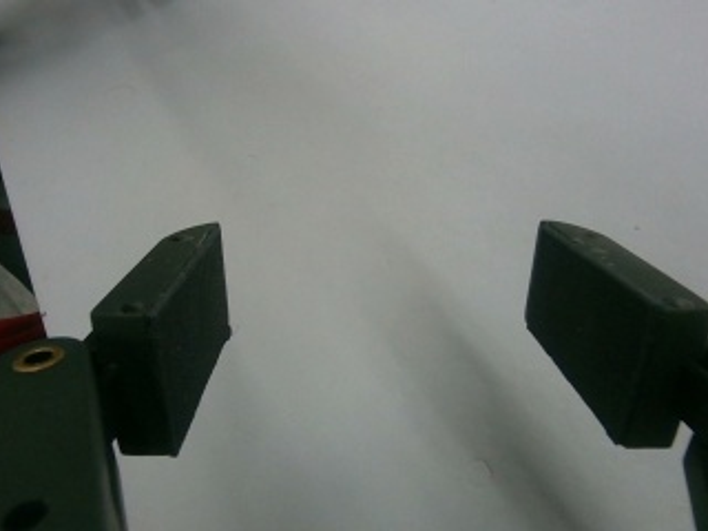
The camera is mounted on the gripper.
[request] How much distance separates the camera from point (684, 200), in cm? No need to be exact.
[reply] I'd say 15 cm.
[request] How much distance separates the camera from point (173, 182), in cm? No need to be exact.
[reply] I'd say 22 cm.
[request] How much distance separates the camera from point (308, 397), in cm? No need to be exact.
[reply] I'd say 15 cm.
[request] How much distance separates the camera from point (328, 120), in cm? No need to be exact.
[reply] I'd say 21 cm.
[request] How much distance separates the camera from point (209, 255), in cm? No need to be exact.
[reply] I'd say 9 cm.
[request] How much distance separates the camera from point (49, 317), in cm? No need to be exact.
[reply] I'd say 19 cm.
